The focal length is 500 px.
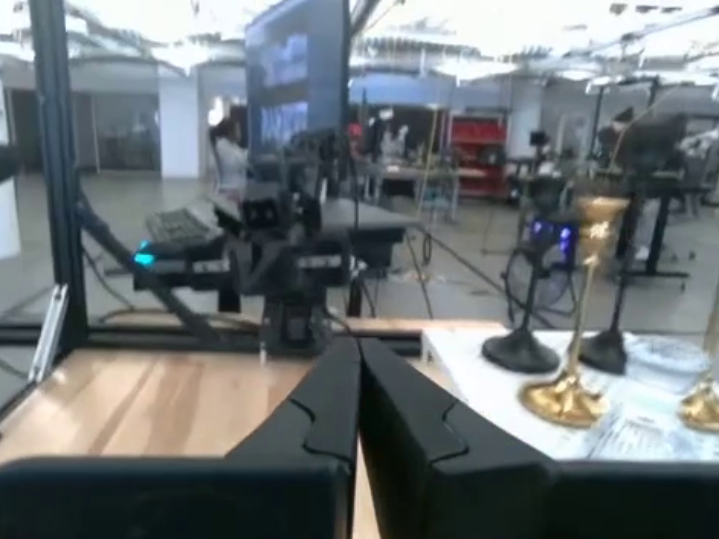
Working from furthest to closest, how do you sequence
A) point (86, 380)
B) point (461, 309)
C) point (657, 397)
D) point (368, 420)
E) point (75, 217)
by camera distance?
point (461, 309) → point (75, 217) → point (86, 380) → point (657, 397) → point (368, 420)

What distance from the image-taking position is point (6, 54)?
11.897 ft

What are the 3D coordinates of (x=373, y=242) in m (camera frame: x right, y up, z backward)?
(0.031, 0.068, -1.252)

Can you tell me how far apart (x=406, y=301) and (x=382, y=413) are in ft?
11.579

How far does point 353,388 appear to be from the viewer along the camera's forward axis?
79mm

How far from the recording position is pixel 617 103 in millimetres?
4803

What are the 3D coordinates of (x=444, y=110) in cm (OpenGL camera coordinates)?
(78.7, 148.6, -478.6)

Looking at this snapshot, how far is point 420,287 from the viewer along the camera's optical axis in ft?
12.799

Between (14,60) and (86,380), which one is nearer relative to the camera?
(86,380)

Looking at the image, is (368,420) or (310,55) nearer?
(368,420)

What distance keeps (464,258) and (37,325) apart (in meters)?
4.099

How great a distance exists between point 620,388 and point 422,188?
4580 millimetres

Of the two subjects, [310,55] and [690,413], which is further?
[310,55]

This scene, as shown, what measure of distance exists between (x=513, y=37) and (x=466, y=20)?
17.95 inches

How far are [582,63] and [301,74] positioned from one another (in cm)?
440.4

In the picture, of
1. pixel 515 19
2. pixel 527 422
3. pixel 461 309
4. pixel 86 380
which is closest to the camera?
pixel 527 422

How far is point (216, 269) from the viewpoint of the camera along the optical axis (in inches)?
41.65

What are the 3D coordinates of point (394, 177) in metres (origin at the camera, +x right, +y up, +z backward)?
(0.325, 0.880, -4.873)

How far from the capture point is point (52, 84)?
2.181 ft

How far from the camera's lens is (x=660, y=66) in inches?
185.73

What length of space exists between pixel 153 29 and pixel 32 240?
2.073 metres

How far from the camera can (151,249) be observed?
1078mm

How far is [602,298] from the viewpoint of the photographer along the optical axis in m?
3.822
